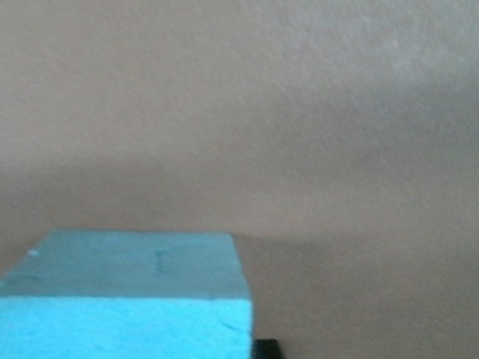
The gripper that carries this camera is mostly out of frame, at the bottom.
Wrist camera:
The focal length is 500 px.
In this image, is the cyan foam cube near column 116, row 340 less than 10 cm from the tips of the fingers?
yes
